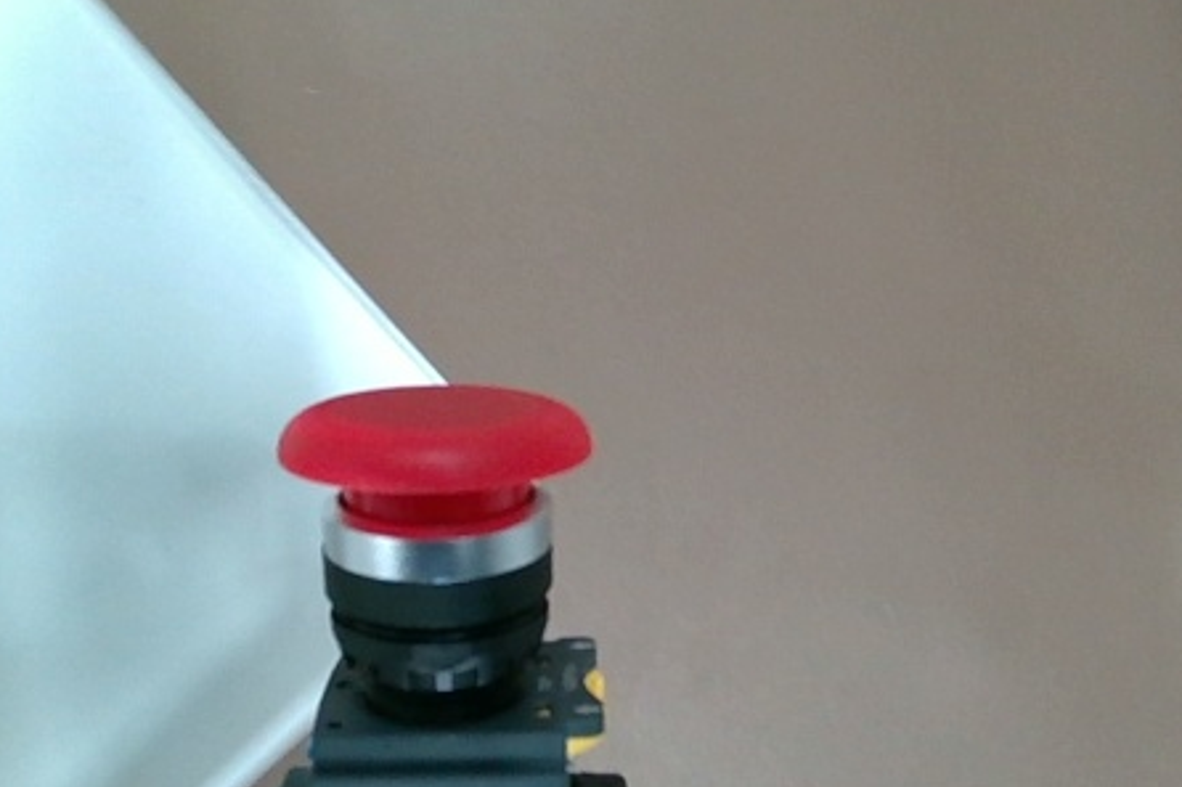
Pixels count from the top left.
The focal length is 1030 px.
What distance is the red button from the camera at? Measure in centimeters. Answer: About 11.7 centimetres.
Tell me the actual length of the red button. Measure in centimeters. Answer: About 3.7 centimetres.
